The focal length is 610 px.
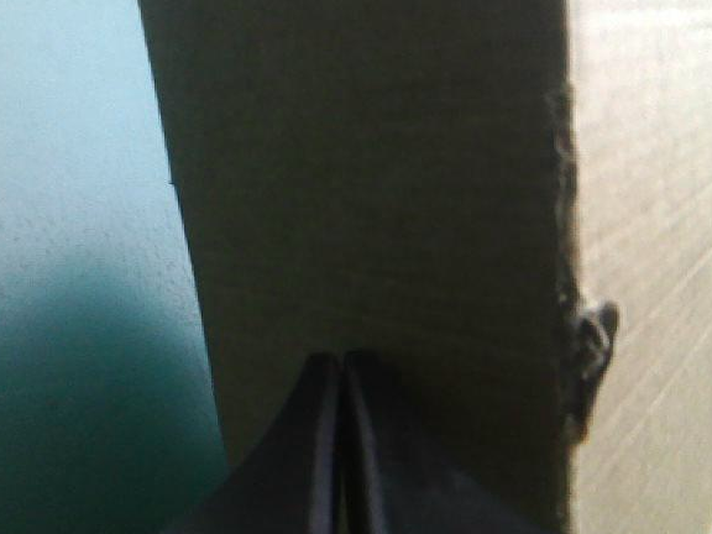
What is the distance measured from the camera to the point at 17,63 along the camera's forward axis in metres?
0.390

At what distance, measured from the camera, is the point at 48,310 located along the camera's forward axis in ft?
1.139

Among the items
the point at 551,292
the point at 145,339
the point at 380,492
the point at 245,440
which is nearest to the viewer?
the point at 380,492

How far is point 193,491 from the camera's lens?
0.377m

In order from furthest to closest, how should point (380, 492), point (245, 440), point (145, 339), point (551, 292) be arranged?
point (145, 339), point (245, 440), point (551, 292), point (380, 492)

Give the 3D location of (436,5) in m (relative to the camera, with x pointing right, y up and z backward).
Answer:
(0.013, 0.041, -0.094)

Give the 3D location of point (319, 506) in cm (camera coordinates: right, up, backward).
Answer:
(-0.4, -2.7, -7.0)

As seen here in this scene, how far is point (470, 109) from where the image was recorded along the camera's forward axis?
0.313ft

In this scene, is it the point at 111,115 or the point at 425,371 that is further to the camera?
the point at 111,115

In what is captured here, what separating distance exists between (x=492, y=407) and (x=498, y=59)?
2.31 inches

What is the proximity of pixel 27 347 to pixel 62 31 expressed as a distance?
23.6 centimetres

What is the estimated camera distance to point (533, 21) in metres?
0.086

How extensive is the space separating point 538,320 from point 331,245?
0.043 meters

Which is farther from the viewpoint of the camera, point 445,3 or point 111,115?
point 111,115

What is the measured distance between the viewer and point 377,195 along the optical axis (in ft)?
0.366

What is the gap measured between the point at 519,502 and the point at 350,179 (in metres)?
0.065

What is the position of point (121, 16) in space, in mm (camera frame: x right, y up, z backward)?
(-189, 202, -482)

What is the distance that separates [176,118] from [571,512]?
11.6 cm

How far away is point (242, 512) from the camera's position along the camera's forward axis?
0.068m

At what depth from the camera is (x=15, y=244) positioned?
345 mm

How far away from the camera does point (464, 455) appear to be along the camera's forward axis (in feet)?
0.381

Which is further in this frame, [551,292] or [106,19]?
[106,19]

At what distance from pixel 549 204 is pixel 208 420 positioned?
1.157 ft
